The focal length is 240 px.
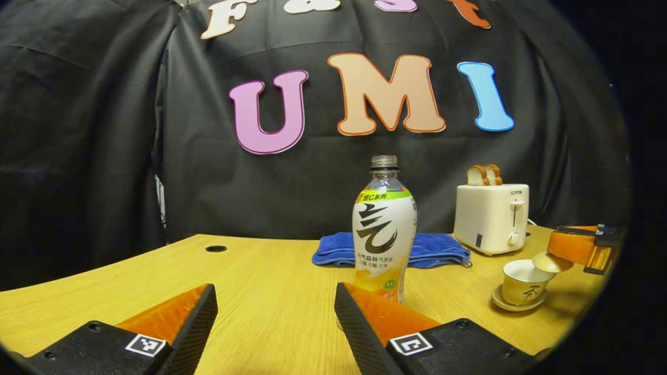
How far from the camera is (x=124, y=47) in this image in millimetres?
468

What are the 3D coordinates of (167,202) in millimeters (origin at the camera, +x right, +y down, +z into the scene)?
(-582, 66, 694)

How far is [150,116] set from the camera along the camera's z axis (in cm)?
65.9

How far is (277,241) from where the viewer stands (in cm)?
67.3

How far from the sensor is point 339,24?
710 mm

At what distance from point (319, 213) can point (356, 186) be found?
0.523 ft

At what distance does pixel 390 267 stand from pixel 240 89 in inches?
33.60

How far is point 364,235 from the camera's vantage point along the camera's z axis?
22.1cm

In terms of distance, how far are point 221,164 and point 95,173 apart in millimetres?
454

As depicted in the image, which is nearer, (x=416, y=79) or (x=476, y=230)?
(x=476, y=230)

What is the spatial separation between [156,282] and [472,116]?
102.1 centimetres

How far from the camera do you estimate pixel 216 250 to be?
0.534 metres

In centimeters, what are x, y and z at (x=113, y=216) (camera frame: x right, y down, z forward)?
(-68.0, 11.2, 50.3)

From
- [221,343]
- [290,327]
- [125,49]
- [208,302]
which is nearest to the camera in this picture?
[208,302]

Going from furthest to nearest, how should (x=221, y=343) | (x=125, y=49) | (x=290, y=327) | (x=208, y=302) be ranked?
1. (x=125, y=49)
2. (x=290, y=327)
3. (x=221, y=343)
4. (x=208, y=302)

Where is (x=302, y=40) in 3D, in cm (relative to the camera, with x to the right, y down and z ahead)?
(-7.9, -61.7, 72.2)

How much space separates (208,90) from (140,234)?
0.681 metres

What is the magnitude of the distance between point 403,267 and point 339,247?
308 mm

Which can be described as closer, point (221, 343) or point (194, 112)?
point (221, 343)

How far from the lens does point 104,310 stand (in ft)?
0.545

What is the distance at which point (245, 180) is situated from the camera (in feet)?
2.584

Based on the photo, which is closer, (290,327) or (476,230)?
(290,327)

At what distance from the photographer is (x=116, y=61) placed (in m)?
0.455
